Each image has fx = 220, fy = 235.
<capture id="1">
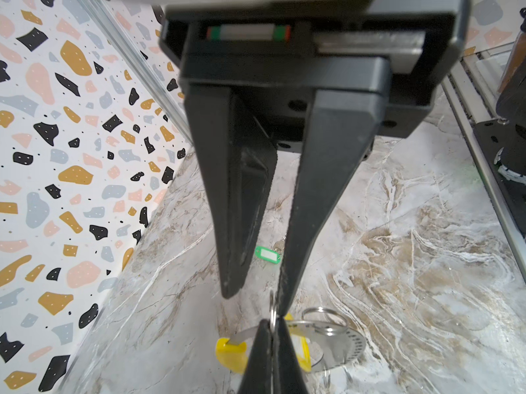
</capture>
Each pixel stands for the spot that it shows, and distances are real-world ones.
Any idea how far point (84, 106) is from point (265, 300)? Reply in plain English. The 3D distance between point (84, 106) and point (265, 300) comes to 586 mm.
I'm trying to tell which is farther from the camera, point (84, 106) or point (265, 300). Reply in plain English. Comparing point (265, 300) and point (84, 106), the more distant object is point (84, 106).
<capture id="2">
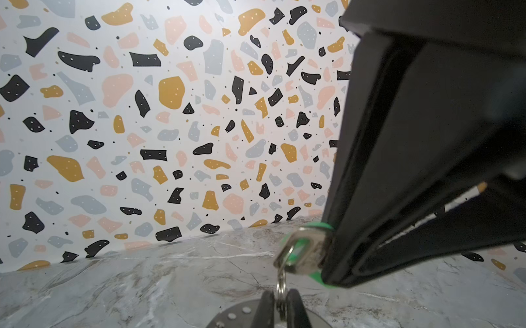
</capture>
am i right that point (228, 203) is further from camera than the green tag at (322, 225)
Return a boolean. true
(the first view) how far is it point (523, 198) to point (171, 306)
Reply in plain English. The straight-line distance between point (523, 198) and point (171, 306) is 574 mm.
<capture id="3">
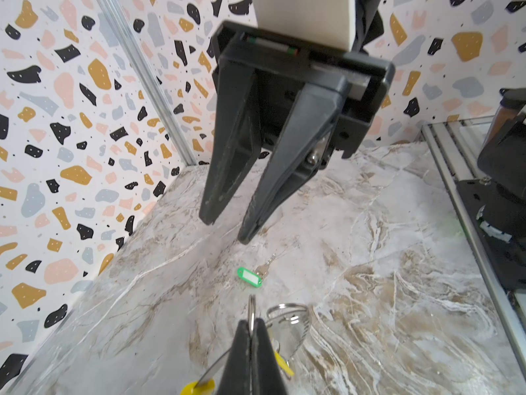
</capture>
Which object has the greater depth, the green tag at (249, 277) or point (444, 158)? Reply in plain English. Between the green tag at (249, 277) and point (444, 158), the one lying at greater depth is point (444, 158).
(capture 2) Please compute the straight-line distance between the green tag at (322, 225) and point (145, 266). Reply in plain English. In the real scene, the green tag at (322, 225) and point (145, 266) are separated by 498 mm, point to point.
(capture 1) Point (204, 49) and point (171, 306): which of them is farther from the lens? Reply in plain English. Of point (204, 49) and point (171, 306), the more distant from the viewpoint is point (171, 306).
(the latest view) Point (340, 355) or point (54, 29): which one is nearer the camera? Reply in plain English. Of point (54, 29) and point (340, 355), the one nearer the lens is point (340, 355).
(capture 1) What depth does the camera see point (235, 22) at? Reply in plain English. The image puts point (235, 22) at a depth of 76 mm.
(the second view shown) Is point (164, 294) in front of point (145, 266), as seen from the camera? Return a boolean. true
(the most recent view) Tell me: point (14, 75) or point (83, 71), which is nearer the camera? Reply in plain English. Between point (14, 75) and point (83, 71), the lens is nearest to point (14, 75).
